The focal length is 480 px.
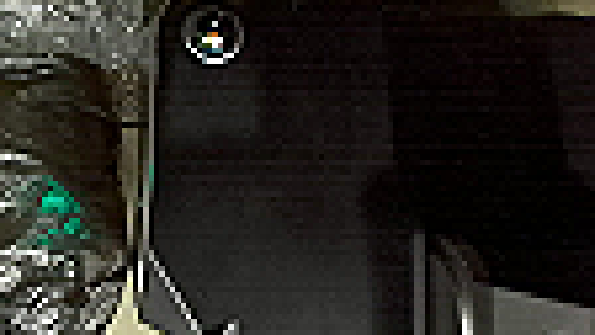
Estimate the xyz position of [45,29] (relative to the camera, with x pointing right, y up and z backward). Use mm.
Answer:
(-297, 164, -561)

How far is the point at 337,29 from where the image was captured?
471 mm

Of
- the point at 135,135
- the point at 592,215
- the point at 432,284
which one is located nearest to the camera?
the point at 432,284

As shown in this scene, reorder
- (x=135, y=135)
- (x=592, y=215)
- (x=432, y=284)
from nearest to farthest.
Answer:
(x=432, y=284) → (x=592, y=215) → (x=135, y=135)

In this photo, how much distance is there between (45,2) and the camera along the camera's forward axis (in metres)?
0.553

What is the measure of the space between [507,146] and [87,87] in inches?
18.54

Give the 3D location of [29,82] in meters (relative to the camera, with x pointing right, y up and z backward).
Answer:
(-0.276, 0.088, -0.493)

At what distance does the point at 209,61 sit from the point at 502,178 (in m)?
0.314

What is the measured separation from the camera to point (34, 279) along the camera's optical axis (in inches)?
19.26

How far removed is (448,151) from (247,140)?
0.659 ft

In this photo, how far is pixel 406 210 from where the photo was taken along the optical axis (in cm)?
45.6

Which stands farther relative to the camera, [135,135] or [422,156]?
[135,135]

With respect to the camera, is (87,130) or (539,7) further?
(539,7)

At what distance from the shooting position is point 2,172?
0.468 m

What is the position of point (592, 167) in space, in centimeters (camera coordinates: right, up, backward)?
(31.7, 0.0, -51.5)

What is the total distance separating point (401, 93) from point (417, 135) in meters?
0.045

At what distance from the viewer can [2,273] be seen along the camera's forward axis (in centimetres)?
47.6

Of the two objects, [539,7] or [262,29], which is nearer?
[262,29]

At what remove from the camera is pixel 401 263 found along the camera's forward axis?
445mm

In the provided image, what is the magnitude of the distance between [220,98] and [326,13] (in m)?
0.137

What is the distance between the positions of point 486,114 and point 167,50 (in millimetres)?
328

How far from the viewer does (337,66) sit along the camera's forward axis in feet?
1.531

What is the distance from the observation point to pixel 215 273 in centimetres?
43.4
